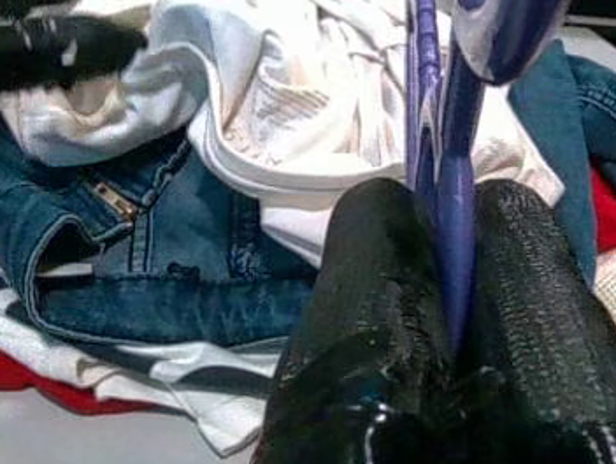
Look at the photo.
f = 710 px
How far does the camera sit from the point at (x=343, y=269)?
[1] 0.02 metres
[2] 0.07 metres
[3] 0.03 metres
[4] 0.05 metres
2
From this vantage point, how far off is the point at (x=14, y=181)?
[1] 1.30 metres
[2] 0.33 metres
[3] 0.65 metres
[4] 2.59 metres
2
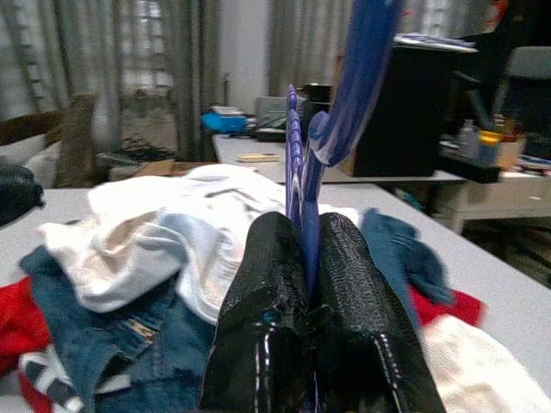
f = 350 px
How far does the camera sit from the point at (x=438, y=311)?
[1] 0.34 metres
[2] 0.11 metres
[3] 0.07 metres
[4] 0.20 metres
1
From this vantage point, how far off is the point at (x=120, y=255)?
[1] 0.29 metres
[2] 0.45 metres
[3] 0.12 metres
[4] 0.18 metres
1
